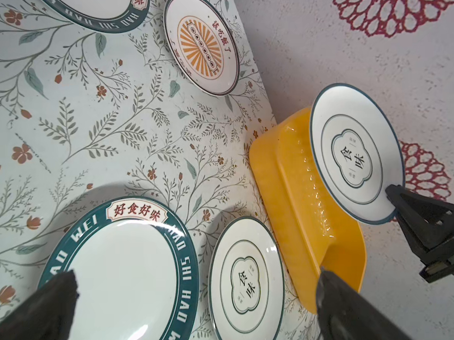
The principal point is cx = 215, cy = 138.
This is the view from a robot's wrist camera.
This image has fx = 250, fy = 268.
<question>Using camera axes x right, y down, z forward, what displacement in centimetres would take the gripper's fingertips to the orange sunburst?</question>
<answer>0.9, -20.8, 35.9</answer>
